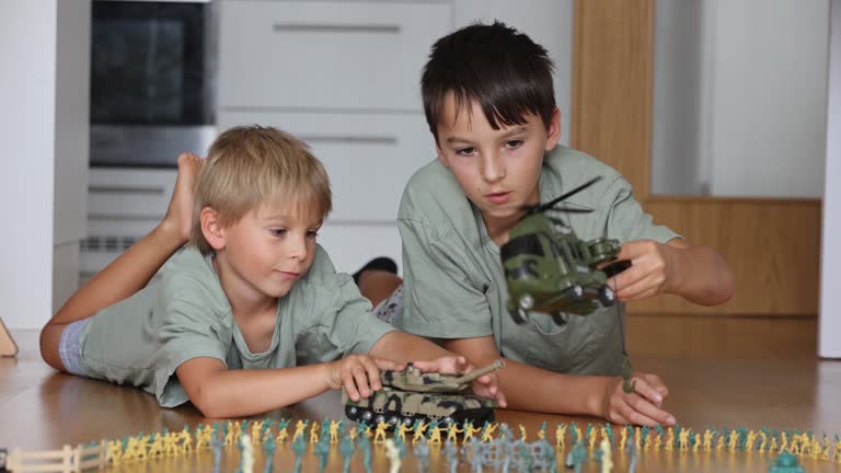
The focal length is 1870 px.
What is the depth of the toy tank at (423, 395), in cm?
183.5
